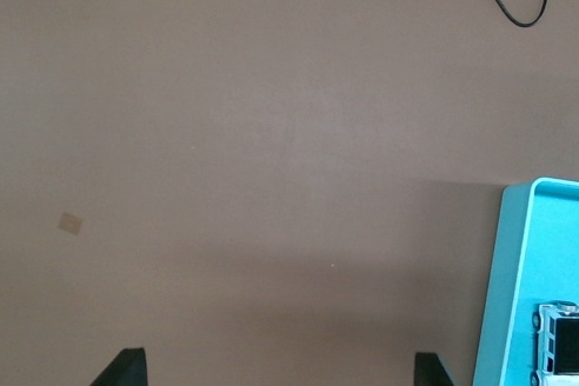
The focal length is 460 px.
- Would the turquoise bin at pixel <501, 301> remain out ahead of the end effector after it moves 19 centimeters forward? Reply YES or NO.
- YES
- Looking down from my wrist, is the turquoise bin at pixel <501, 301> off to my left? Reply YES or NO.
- NO
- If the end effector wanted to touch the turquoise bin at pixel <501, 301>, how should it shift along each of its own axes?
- right by 23.4 centimeters, down by 10.4 centimeters, forward by 35.7 centimeters
